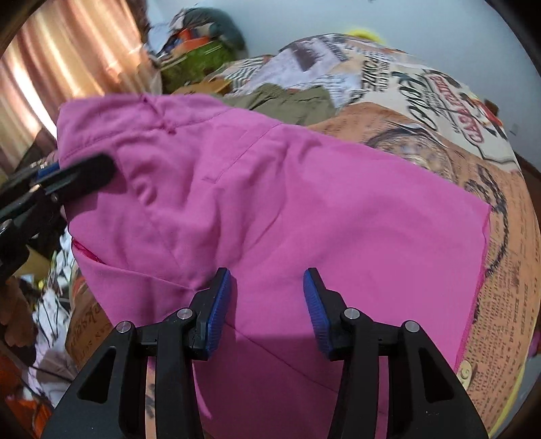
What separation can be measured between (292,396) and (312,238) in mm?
95

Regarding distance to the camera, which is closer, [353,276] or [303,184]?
[353,276]

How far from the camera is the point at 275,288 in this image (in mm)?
117

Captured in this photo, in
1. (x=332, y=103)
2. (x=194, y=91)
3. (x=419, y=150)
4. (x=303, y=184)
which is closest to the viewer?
(x=303, y=184)

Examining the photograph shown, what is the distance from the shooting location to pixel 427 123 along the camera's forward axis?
21.9 centimetres

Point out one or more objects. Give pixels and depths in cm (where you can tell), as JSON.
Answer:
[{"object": "curtain", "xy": [68, 68]}, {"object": "olive garment", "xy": [294, 98], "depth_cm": 39.4}]

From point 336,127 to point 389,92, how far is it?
9.64 inches

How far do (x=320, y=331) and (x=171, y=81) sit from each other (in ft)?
6.003

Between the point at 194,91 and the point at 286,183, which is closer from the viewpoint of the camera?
the point at 286,183

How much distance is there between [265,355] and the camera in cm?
9.5

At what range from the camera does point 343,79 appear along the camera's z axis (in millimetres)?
403

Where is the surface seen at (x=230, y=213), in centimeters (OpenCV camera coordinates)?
(-2.2, -0.7, 13.5)

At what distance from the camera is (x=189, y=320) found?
0.237 feet

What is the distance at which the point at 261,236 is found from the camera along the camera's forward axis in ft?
0.447

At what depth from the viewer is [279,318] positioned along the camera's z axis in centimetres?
10.5

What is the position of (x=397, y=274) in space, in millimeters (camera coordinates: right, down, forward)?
(82, 31, 107)

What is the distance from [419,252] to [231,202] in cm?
13.3

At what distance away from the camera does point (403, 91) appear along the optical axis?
0.303 meters
